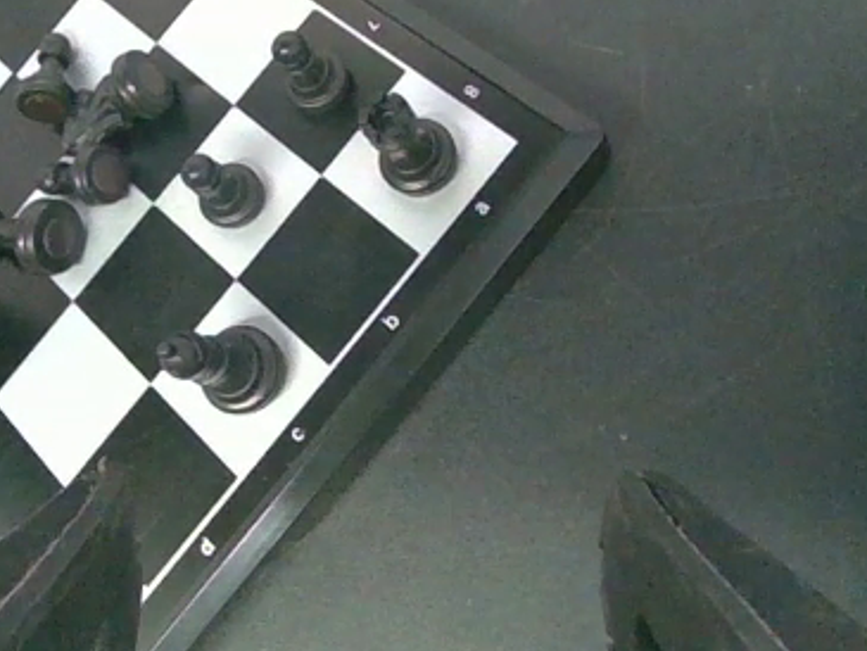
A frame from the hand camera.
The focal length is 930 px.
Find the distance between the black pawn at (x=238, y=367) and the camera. Around 8 in.
